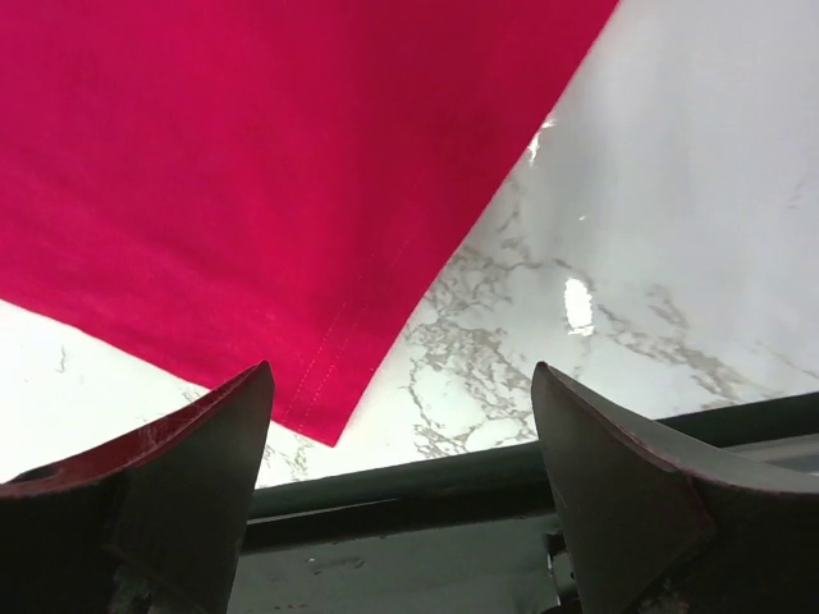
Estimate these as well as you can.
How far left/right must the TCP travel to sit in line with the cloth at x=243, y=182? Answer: It's 4.8 cm to the left.
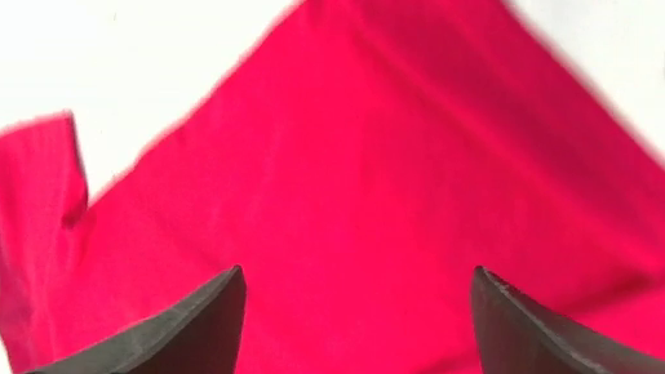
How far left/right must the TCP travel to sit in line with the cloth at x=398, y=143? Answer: It's 2.2 cm to the right.
